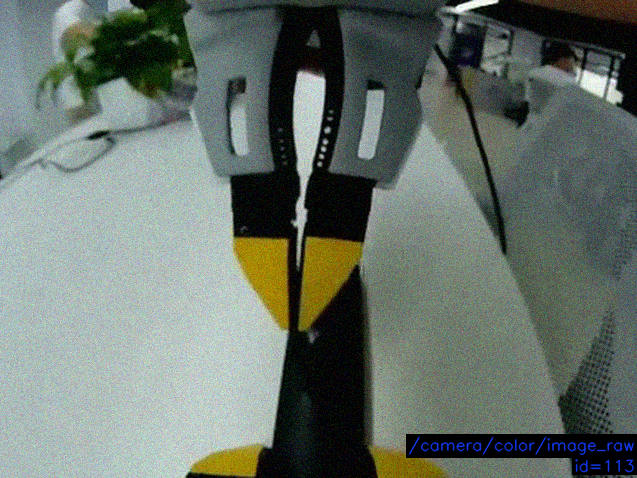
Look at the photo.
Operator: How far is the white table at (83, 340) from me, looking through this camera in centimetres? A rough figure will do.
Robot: About 15 cm.
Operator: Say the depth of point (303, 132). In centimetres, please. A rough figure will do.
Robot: The camera is 43 cm from point (303, 132).
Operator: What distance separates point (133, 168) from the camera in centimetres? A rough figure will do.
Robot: Estimated at 37 cm.
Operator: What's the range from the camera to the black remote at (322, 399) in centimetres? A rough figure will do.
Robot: About 12 cm.
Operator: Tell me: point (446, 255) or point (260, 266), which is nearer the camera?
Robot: Point (260, 266) is closest.
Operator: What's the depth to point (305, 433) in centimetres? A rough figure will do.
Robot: 11 cm from the camera.
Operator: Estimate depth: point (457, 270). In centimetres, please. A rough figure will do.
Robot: I'd say 20 cm.
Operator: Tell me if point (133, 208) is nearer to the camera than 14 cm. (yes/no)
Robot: No.
